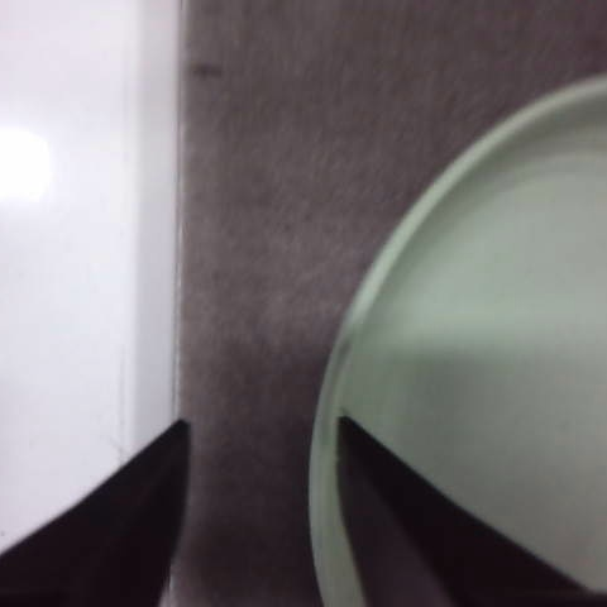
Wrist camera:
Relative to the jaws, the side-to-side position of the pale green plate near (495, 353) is 8.1cm to the right.
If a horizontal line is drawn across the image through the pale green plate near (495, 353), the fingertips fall below it.
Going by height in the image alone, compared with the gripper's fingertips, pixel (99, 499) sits lower.
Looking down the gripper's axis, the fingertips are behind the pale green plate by 7.6cm.
